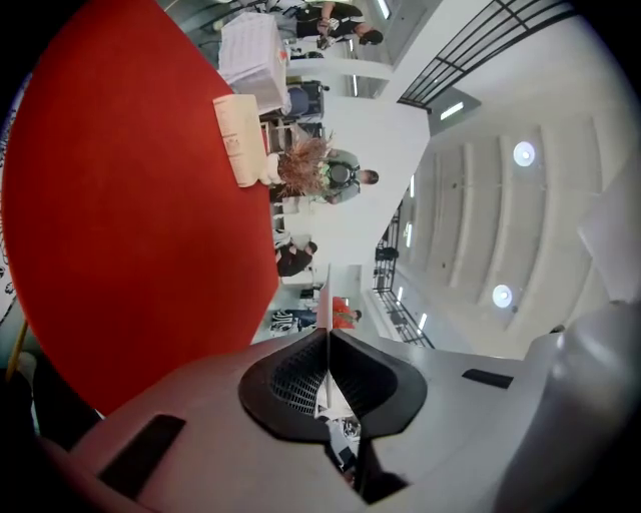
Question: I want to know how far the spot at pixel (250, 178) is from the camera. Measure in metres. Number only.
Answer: 0.34

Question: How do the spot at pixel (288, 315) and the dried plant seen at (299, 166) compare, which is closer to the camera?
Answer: dried plant seen at (299, 166)

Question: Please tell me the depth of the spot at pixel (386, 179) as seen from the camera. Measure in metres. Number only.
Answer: 2.98

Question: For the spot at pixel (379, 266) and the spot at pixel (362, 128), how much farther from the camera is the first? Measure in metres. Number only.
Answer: 2.65

